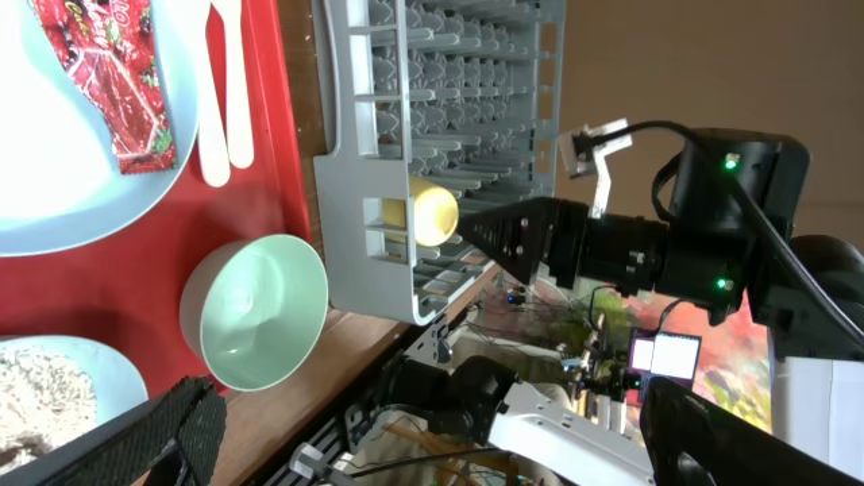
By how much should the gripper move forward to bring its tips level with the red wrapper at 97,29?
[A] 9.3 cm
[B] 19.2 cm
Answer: B
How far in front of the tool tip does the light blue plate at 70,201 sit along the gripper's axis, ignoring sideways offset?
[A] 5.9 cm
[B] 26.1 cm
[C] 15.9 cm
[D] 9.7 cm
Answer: C
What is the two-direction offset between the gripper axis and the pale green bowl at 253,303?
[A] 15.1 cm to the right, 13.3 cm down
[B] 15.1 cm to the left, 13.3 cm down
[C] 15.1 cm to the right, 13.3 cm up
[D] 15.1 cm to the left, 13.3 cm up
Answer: B
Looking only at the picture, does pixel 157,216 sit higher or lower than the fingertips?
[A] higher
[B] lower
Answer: A
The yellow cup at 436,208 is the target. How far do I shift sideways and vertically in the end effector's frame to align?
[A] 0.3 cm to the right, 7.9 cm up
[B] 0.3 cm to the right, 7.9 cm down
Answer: B
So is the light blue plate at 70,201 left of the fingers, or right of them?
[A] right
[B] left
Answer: B
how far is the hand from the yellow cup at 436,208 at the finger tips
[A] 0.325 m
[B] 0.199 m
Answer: A
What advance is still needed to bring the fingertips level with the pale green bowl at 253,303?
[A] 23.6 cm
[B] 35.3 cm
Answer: A
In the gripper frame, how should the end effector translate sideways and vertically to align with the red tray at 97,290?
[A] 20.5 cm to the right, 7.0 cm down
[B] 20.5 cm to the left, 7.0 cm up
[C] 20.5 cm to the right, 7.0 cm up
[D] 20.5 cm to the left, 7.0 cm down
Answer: D
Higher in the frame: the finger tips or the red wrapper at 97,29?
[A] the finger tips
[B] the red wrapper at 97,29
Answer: B
